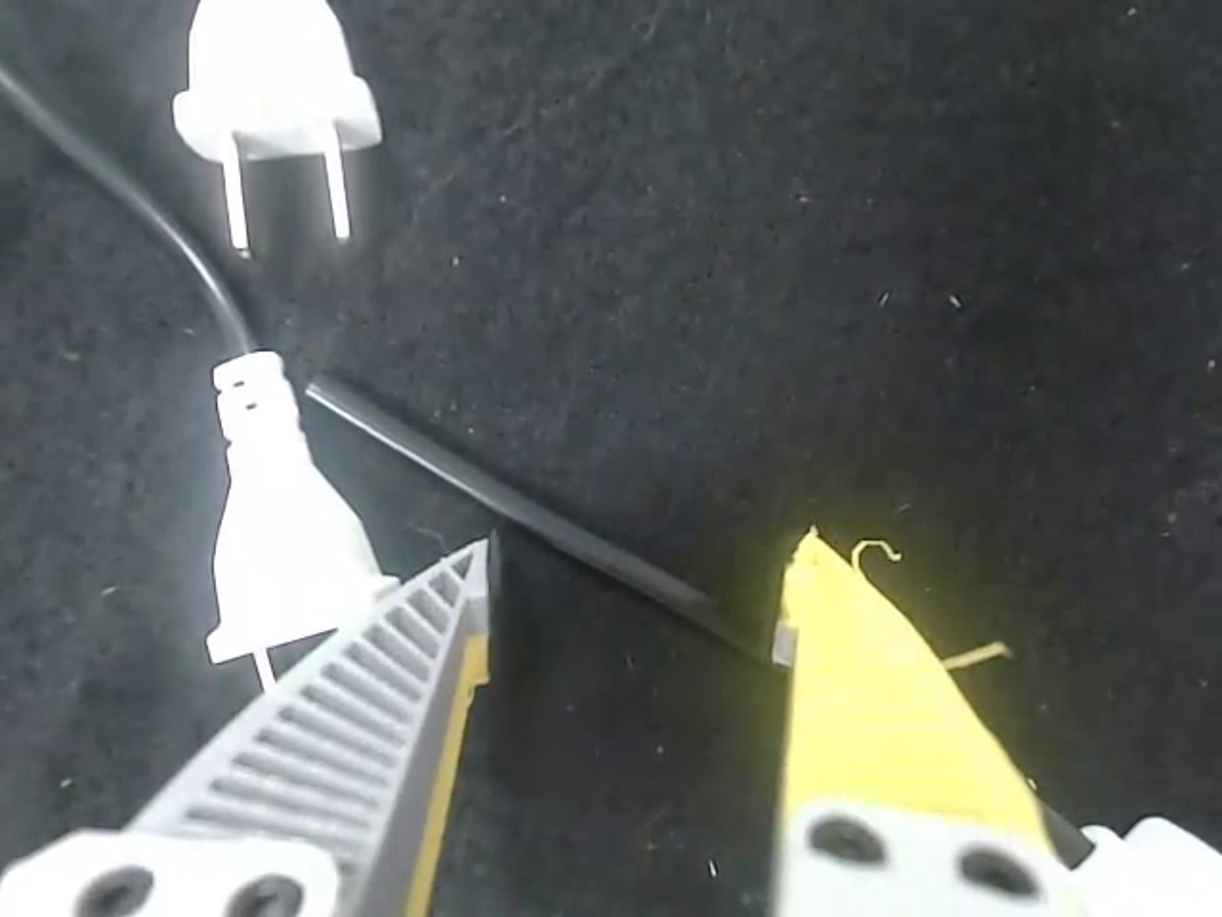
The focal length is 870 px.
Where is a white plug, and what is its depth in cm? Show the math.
Location: (273, 94)
Opposite edges: (180, 132), (375, 106)
Span in the image = sqrt((375 - 180)**2 + (132 - 106)**2) = 197 px
Real span ~ 2.4 cm
Distance from the camera = focal length * real span / span in the image = 870 * 2.4 / 197 = 10.6 cm
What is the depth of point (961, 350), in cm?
12.9
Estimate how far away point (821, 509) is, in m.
0.128
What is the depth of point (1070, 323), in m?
0.130
